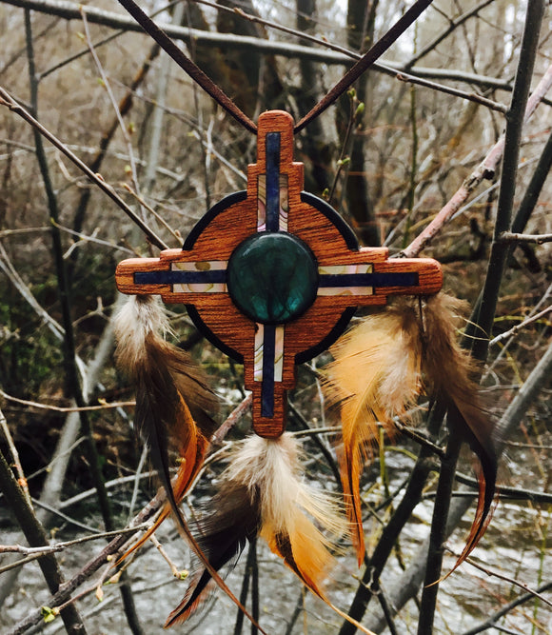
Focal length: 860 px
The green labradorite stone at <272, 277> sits 19 cm from the camera.
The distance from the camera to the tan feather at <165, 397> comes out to 21 cm.
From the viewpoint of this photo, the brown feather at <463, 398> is 20 cm away.
